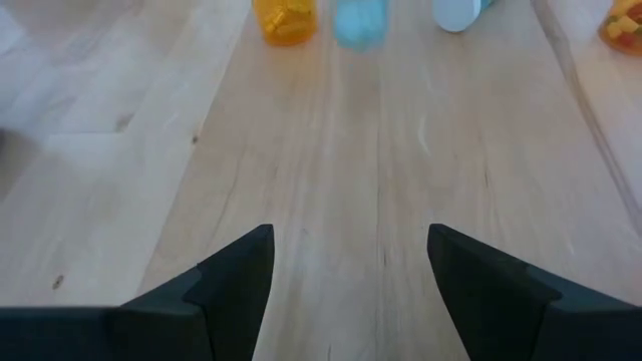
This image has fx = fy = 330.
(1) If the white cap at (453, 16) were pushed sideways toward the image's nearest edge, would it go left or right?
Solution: right
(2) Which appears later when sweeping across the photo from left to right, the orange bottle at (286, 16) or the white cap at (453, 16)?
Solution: the white cap
